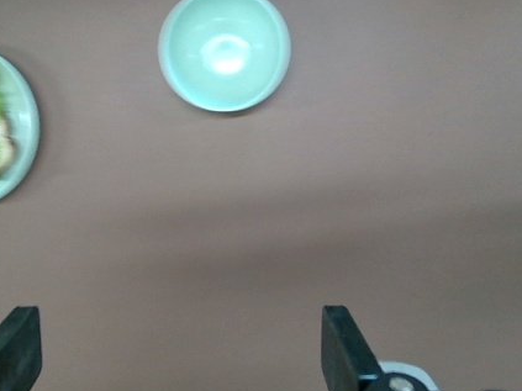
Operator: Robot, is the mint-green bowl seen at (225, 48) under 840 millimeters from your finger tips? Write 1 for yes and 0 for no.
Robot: 1
